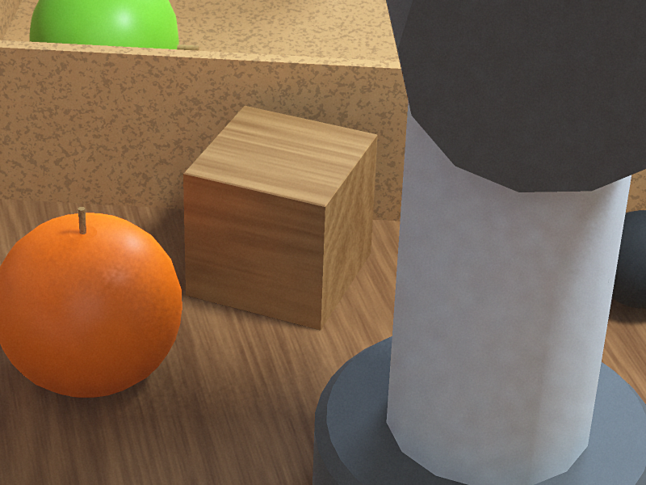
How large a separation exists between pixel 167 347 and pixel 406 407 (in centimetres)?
11.1

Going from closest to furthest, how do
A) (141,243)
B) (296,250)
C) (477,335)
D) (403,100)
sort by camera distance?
(477,335)
(141,243)
(296,250)
(403,100)

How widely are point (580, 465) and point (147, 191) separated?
0.852ft

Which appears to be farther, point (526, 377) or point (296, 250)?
point (296, 250)

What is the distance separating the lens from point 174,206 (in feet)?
2.308

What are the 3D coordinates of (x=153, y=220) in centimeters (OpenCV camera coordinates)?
(-7.4, -1.0, 69.6)

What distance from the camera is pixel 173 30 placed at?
736mm

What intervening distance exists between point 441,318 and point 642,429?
0.321 ft

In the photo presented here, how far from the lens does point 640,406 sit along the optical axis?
1.788 ft

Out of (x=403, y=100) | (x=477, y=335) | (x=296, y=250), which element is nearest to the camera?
(x=477, y=335)

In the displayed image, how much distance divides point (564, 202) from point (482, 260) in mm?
30

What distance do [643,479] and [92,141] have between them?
0.291 meters

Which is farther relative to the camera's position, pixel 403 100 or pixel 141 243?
pixel 403 100

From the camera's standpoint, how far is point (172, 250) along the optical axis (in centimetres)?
67.7

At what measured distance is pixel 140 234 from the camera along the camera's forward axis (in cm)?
58.2

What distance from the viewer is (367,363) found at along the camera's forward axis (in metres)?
0.560

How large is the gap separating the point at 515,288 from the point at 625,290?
180 millimetres

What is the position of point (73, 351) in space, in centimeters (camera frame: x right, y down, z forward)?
(-8.7, 3.8, 55.8)

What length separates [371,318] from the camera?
0.641 m

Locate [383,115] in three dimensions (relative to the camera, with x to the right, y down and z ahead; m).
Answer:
(0.026, -0.053, 0.672)

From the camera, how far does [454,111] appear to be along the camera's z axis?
41.4 cm

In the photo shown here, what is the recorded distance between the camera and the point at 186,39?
2.735ft
